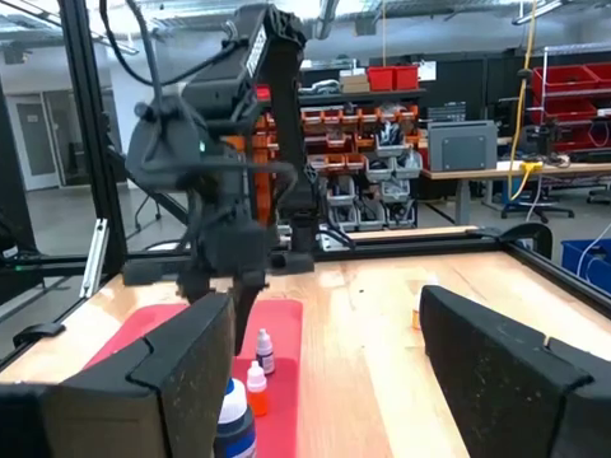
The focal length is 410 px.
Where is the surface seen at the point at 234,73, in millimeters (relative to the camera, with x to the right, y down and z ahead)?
(-68, -150, 395)

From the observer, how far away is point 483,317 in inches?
3.33

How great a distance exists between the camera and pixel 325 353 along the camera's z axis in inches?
18.21

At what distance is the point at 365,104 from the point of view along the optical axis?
2811 millimetres

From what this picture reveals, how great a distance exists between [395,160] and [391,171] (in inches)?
3.12

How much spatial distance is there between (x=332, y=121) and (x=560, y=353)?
2.766 metres

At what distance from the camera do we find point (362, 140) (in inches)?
109.74

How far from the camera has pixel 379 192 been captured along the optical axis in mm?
2838

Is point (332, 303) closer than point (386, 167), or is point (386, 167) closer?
point (332, 303)

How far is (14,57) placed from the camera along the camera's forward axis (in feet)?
13.627

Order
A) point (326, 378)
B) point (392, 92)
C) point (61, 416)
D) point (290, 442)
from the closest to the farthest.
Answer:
point (61, 416), point (290, 442), point (326, 378), point (392, 92)

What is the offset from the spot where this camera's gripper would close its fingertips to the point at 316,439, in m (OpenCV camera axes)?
(0.002, 0.152, 0.223)

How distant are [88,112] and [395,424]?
0.694m

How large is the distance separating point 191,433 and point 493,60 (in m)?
4.491

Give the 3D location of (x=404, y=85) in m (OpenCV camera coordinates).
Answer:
(0.648, -0.945, 2.746)

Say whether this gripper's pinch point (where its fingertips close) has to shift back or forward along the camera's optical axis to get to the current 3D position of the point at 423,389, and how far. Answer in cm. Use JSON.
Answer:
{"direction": "forward", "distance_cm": 28.1}

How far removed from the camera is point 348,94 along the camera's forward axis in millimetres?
2758

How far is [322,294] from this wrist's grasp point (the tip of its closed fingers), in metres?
0.519

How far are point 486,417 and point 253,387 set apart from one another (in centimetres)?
31.6

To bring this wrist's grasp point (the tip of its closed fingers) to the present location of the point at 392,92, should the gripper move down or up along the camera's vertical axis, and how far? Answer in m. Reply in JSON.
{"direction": "up", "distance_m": 0.922}

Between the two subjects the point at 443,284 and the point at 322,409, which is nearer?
the point at 322,409

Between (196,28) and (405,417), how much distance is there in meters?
4.609

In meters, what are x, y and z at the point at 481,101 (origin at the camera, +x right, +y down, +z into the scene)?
(1.654, -1.203, 3.932)

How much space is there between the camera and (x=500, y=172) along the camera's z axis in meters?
2.156

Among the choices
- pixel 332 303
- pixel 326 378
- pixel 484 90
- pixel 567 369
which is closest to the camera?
pixel 567 369

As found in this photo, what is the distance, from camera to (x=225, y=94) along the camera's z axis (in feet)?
1.209

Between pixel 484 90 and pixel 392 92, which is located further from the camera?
pixel 484 90
